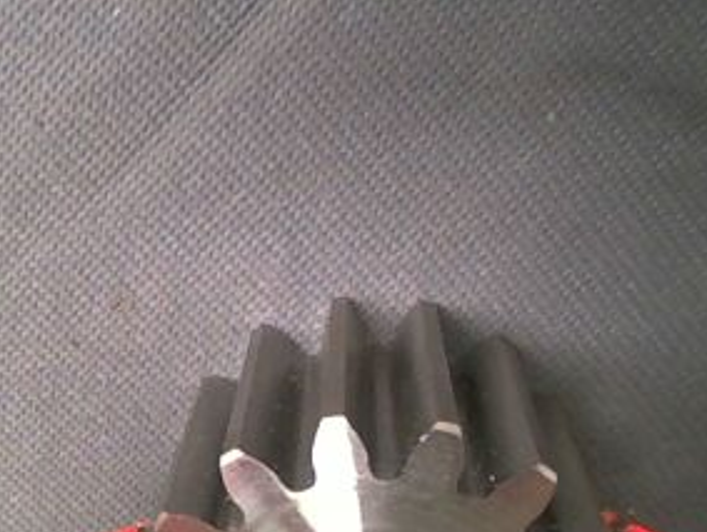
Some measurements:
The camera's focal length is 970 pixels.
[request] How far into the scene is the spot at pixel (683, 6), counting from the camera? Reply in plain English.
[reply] It's about 8.9 cm away.
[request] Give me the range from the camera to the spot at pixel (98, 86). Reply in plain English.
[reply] It's about 9.1 cm away.
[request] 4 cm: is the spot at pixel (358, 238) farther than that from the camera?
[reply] Yes
